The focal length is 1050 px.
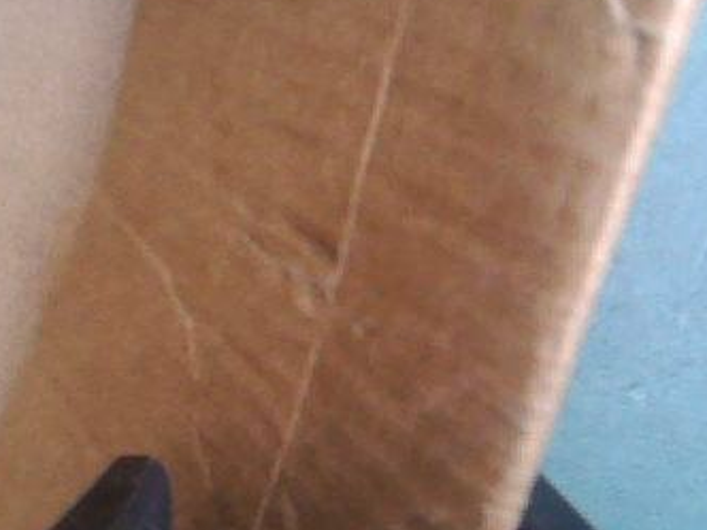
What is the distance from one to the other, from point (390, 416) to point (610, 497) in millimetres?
114

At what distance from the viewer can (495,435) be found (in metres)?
0.096

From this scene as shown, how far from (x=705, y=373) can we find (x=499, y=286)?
12.0cm

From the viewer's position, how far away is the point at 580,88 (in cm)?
9.1

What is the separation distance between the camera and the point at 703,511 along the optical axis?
0.208 meters

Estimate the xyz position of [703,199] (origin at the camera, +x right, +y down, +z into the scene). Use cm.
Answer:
(6.4, -1.2, 19.6)

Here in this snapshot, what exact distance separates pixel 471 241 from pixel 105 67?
0.101 metres

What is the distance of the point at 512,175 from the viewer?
96 mm

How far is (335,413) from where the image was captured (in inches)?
4.45

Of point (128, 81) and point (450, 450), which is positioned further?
point (128, 81)

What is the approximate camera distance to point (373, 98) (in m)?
0.113

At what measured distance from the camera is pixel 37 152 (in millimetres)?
182

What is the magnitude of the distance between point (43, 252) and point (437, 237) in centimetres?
10.4

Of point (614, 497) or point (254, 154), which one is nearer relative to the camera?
point (254, 154)

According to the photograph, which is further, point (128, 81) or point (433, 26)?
point (128, 81)

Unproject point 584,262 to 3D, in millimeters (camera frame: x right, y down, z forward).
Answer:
(20, 0, 91)

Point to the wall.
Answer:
(356, 226)

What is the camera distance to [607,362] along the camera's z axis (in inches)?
7.89
